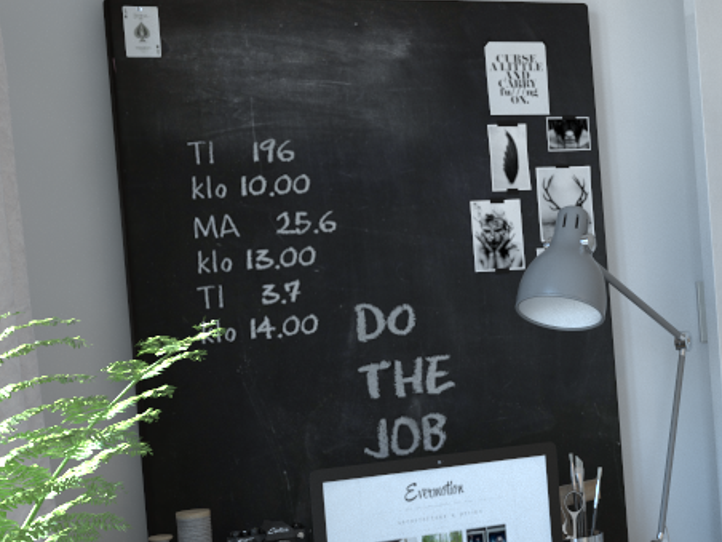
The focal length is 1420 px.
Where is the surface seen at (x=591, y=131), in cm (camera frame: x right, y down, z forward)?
(47, -28, 284)

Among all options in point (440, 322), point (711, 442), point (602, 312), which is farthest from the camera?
point (711, 442)

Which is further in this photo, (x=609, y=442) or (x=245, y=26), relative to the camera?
(x=609, y=442)

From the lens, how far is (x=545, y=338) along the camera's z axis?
9.13 ft

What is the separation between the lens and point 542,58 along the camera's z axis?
9.25ft

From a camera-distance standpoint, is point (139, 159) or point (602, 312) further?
point (139, 159)

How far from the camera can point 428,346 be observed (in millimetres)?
2702

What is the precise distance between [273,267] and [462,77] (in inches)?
21.0

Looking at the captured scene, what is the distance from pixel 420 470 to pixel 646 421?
2.50 feet

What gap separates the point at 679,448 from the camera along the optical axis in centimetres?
293

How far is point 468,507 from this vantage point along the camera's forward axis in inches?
92.8

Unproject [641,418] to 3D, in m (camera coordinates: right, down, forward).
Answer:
(0.58, 0.31, 2.91)

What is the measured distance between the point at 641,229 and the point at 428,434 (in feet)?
2.15

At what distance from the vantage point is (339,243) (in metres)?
2.66

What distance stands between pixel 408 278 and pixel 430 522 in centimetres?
54

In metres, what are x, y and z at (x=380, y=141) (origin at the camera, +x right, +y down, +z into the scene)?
(0.04, -0.24, 2.70)

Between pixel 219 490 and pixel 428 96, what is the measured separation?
2.75ft

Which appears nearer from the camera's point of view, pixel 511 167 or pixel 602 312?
pixel 602 312

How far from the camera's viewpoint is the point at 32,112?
2.55 meters

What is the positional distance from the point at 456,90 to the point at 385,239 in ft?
1.07

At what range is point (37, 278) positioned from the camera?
8.32ft

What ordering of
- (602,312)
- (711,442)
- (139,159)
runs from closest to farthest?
(602,312) < (139,159) < (711,442)

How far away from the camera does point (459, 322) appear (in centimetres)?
272
